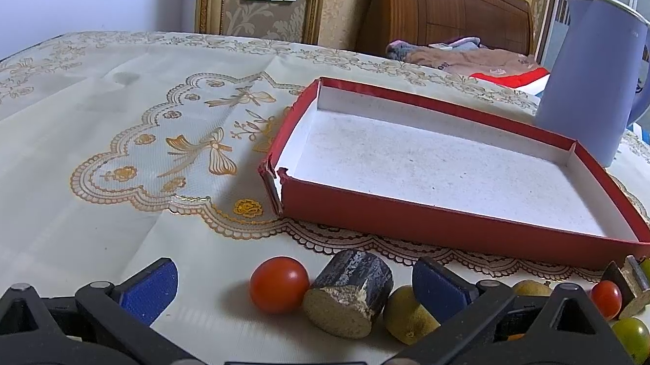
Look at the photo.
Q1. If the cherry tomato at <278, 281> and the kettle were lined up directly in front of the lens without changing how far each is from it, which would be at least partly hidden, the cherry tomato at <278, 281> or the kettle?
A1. the kettle

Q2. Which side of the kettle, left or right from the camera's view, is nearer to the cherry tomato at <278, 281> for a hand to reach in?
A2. left

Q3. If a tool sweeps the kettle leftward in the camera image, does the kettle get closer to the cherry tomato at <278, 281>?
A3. yes

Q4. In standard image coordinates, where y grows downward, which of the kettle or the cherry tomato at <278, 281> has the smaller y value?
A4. the kettle

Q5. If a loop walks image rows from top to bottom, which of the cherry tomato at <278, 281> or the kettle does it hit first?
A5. the kettle

